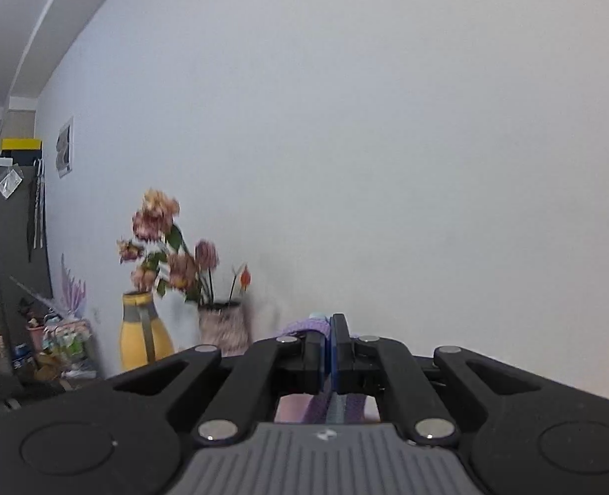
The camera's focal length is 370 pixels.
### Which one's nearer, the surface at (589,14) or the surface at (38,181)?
the surface at (589,14)

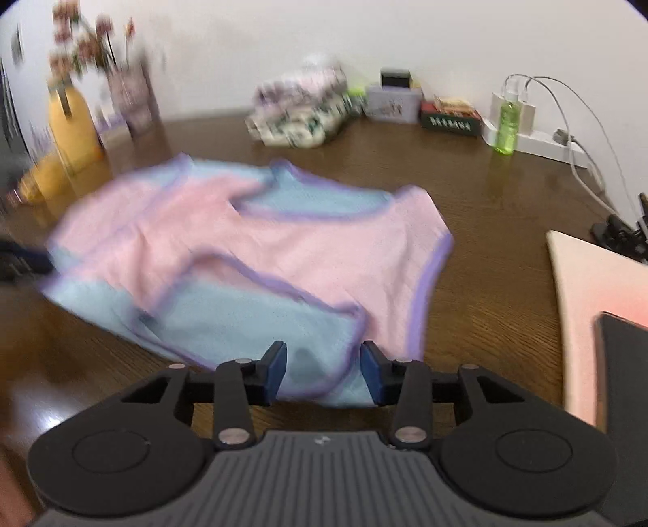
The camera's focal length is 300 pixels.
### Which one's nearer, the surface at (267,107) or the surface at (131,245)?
the surface at (131,245)

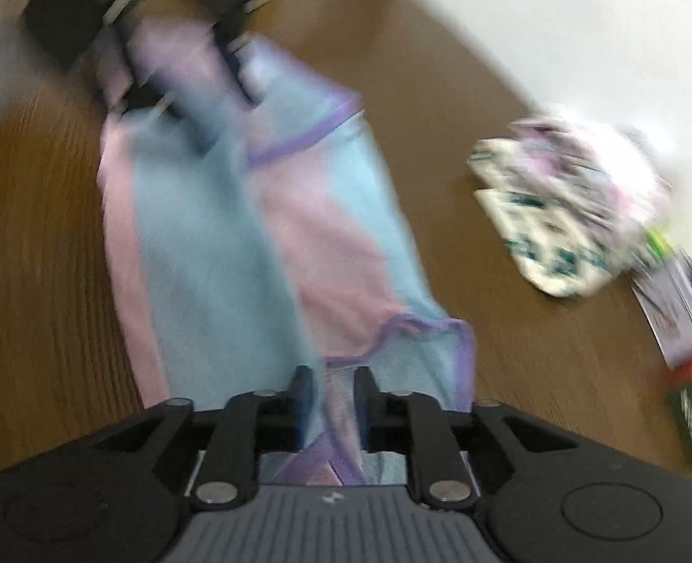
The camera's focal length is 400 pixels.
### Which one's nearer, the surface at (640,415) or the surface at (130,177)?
the surface at (130,177)

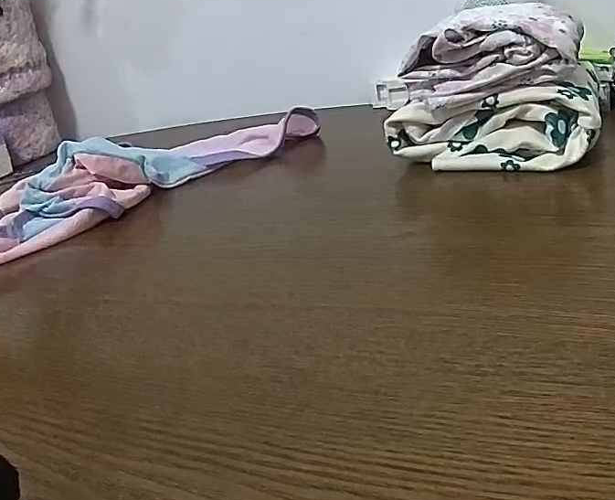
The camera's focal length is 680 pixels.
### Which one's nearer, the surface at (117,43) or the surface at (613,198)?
the surface at (613,198)

